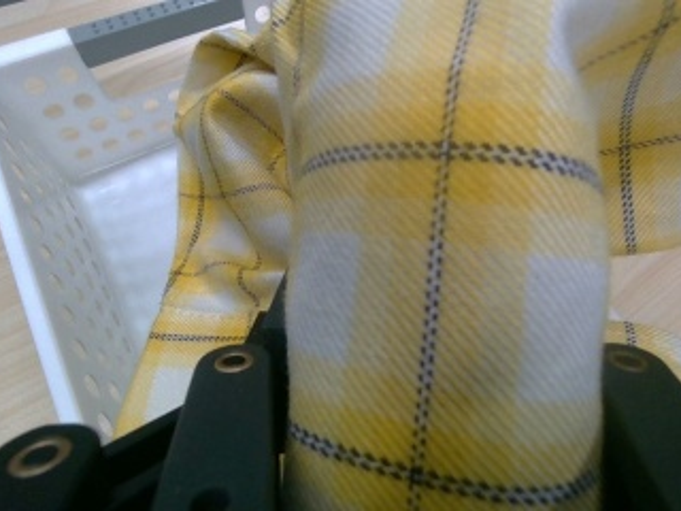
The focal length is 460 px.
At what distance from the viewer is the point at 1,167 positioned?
0.572ft

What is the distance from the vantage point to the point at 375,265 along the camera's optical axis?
63 mm

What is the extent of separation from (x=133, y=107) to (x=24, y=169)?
0.226 feet

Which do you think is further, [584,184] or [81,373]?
[81,373]

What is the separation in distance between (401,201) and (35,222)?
17.4 centimetres

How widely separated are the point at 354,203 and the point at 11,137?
0.21m

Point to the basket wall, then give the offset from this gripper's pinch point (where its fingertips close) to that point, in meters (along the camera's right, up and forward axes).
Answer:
(13, 192), offset (-0.136, 0.030, 0.062)

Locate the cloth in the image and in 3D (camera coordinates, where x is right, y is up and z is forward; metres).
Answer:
(441, 213), at (0.013, 0.005, 0.059)

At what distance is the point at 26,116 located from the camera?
22.0 cm

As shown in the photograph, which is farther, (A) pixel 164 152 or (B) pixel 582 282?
(A) pixel 164 152

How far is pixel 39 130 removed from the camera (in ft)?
0.75

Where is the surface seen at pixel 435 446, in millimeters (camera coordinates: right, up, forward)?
(12, -25, 60)

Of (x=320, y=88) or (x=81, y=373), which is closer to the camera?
(x=320, y=88)

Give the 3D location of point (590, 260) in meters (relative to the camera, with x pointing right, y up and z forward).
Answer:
(0.033, -0.001, 0.060)

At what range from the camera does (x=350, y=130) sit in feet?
0.21

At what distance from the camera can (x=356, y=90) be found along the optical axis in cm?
6.5

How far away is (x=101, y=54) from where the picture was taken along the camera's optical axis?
21.6cm

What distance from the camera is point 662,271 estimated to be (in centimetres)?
25.3

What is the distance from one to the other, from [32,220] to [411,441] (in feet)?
0.58
